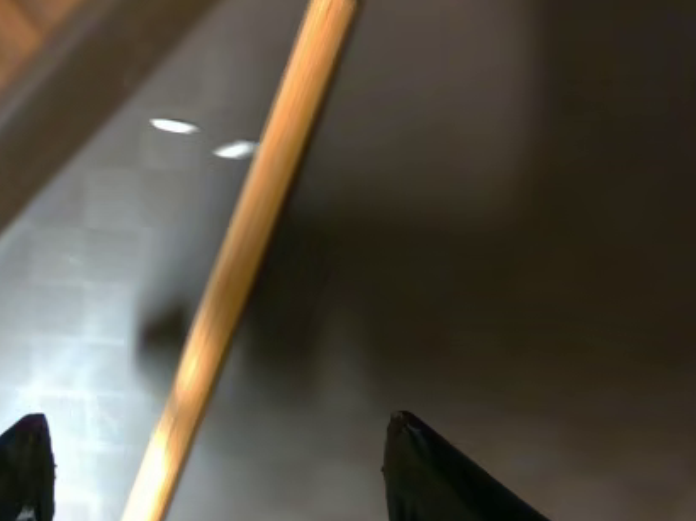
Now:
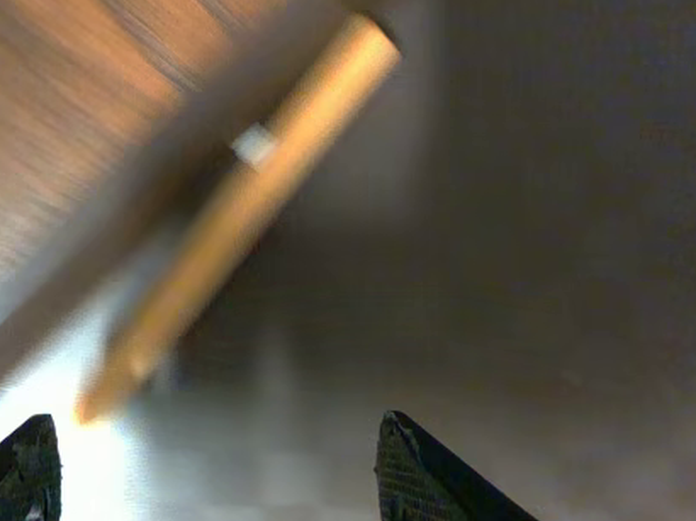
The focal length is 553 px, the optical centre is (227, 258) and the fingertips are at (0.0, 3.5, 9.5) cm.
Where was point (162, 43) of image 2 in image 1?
[41, 5]
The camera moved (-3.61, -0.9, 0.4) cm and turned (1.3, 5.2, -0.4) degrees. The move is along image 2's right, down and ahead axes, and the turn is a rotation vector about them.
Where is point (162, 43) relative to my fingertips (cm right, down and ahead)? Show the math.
In image 1: (41, 5)
Lens distortion: small
Without the rotation = (41, 5) rotated by (-1.3, -5.2, 0.4) degrees = (-13, 10)
Shift in x = -13 - 162 = -175 px
Pixels from centre = -13 - 227 = -240 px
Depth = (focal length × move right - pixels from centre × move ahead) / shift = (553 × (-3.61) - (-240) × 0.4) / (-175) = (-1996.33 - (-96)) / (-175) = -1900.33 / (-175) = 10.9 cm
Right of the camera = (x - centre x) × depth / focal length = (162 - 227) × 10.9 / 553 = -1.3 cm
Down from the camera = (y - centre y) × depth / focal length = (43 - 258) × 10.9 / 553 = -4.2 cm
From the fingertips = (right, down, depth) - fingertips = (-1.3, -4.2, 10.9) - (0.0, 3.5, 9.5) = (-1.3, -7.7, 1.4) cm
Would closing now pinch that exact spot? no
